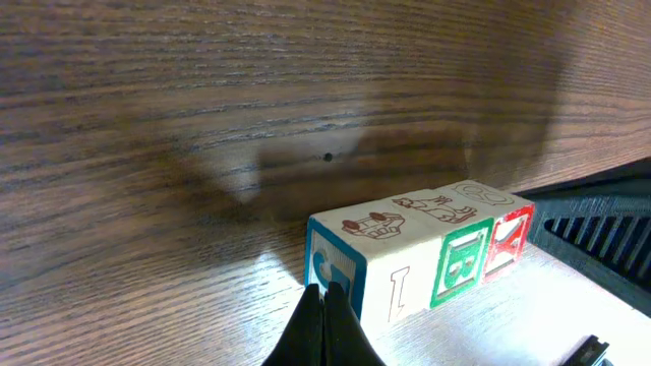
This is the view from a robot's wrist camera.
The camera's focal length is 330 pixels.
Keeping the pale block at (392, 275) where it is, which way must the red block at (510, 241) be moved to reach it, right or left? left
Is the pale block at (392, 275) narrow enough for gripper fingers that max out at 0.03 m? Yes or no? No.
